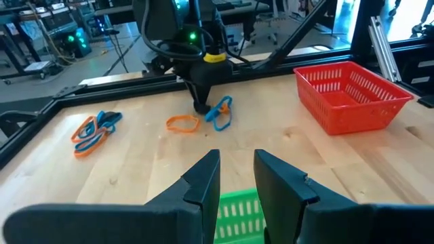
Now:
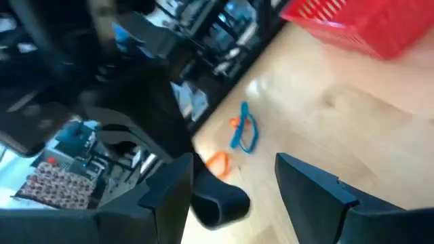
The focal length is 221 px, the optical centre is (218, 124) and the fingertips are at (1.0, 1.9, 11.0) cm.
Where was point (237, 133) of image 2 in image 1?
[214, 113]
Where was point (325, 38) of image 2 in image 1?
[304, 99]
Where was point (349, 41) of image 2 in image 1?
[320, 110]
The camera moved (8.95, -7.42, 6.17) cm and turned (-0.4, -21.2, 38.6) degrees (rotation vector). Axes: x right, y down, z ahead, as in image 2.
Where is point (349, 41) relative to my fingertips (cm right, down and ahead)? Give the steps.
Same point in image 1: (320, 110)
Lens distortion: small
Corrected for the turn = (320, 110) rotated by (0.4, 21.2, -38.6) degrees = (394, -4)
Disparity in x = 394 - 349 = 45 px
Pixels from centre = 394 - 218 = 176 px
Depth = (focal length * move right - pixels from centre * move ahead) / disparity = (221 * 8.95 - 176 * 6.17) / 45 = (1977.95 - 1085.92) / 45 = 892.03 / 45 = 19.8 cm
Right of the camera ~ 11.9 cm
Down from the camera ~ -7.6 cm
Offset = (right, down, depth) - fingertips = (11.9, -7.6, 19.8) - (1.0, 1.9, 11.0) = (10.9, -9.5, 8.8) cm
Would the fingertips close on that exact spot? no
